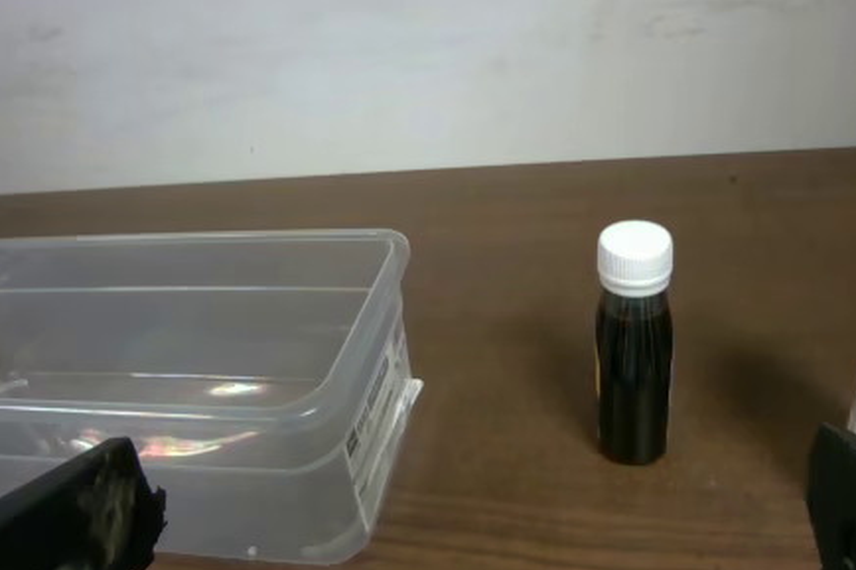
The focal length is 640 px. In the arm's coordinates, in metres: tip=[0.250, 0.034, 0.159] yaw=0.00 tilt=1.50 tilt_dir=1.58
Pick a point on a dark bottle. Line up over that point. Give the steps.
Dark bottle: pixel (638, 249)
Spot straight below the gripper: below the image
Gap right in the image ≈ 0.067 m
Gap up in the image ≈ 0.156 m
Image right, in the arm's axes = (cos(yaw), sin(yaw)) = (cos(0.00), sin(0.00)) = (1.000, 0.000)
Image up, in the arm's axes = (-sin(yaw), cos(yaw)) = (0.000, 1.000)
Move = gap right × image right + gap up × image up = 0.067 × (1.000, 0.000) + 0.156 × (0.000, 1.000) = (0.067, 0.156) m
New position = tip + move = (0.250, 0.034) + (0.067, 0.156) = (0.317, 0.190) m
Distance to move = √(0.067² + 0.156²) = 0.170 m
Lined up before the move (within 0.02 m)? 0.170 ≥ 0.02, so no
